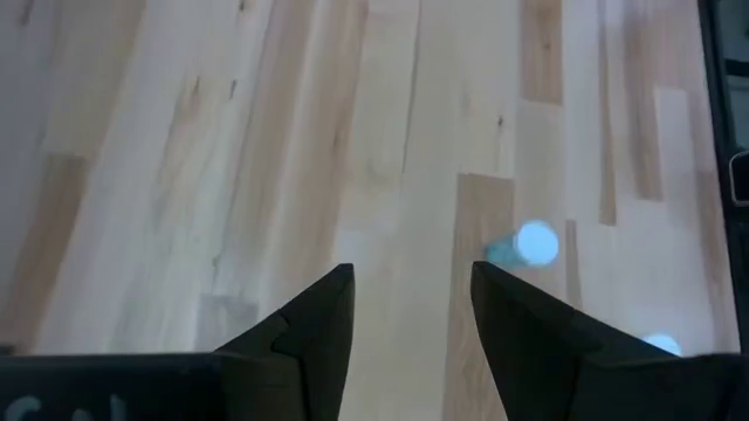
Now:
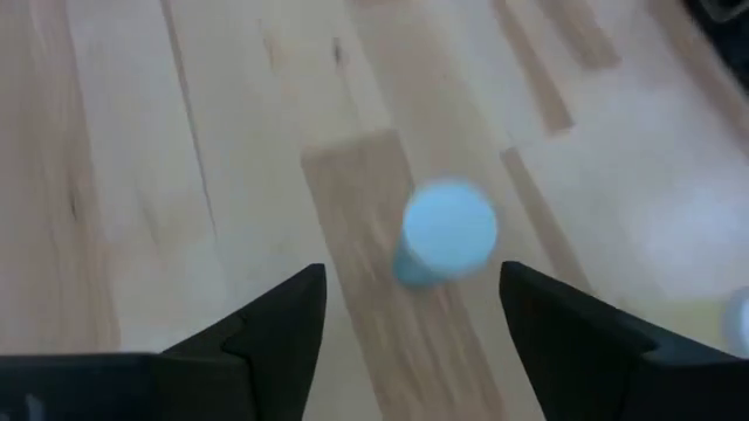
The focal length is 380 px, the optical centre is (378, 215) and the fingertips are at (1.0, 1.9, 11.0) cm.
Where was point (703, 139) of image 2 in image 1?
[687, 270]
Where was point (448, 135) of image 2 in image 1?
[542, 197]
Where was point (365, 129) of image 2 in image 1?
[498, 173]
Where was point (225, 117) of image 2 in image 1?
[426, 131]
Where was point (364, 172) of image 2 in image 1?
[488, 197]
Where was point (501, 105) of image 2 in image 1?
[579, 194]
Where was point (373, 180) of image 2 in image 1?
[491, 204]
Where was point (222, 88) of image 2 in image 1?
[431, 114]
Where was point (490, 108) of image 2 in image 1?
[572, 193]
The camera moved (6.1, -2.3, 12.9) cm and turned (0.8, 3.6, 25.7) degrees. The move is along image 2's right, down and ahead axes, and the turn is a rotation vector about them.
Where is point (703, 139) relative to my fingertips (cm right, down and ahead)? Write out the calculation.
Match in image 1: (687, 270)
Lens distortion: small
Corrected for the turn = (687, 270) rotated by (-0.8, -3.6, -25.7) degrees = (645, 145)
Disparity in x = 645 - 703 = -58 px
Pixels from centre = 645 - 378 = 267 px
Depth = (focal length × move right - pixels from centre × move ahead) / disparity = (380 × 6.1 - 267 × 12.9) / (-58) = (2318 - 3444.3) / (-58) = -1126.3 / (-58) = 19.4 cm
Right of the camera ≈ 16.9 cm
Down from the camera ≈ -3.9 cm
Offset = (right, down, depth) - fingertips = (16.9, -3.9, 19.4) - (1.0, 1.9, 11.0) = (15.9, -5.8, 8.4) cm
Between the fingers? no
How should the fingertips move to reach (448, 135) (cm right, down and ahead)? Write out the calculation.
Match in image 1: (542, 197)
Lens distortion: small
Corrected for the turn = (542, 197) rotated by (-0.8, -3.6, -25.7) degrees = (493, 140)
Disparity in x = 493 - 448 = 45 px
Pixels from centre = 493 - 378 = 115 px
Depth = (focal length × move right - pixels from centre × move ahead) / disparity = (380 × 6.1 - 115 × 12.9) / 45 = (2318 - 1483.5) / 45 = 834.5 / 45 = 18.5 cm
Right of the camera = (x - centre x) × depth / focal length = (448 - 378) × 18.5 / 380 = 3.4 cm
Down from the camera = (y - centre y) × depth / focal length = (135 - 215) × 18.5 / 380 = -3.9 cm
Offset = (right, down, depth) - fingertips = (3.4, -3.9, 18.5) - (1.0, 1.9, 11.0) = (2.4, -5.8, 7.5) cm
Between the fingers? no
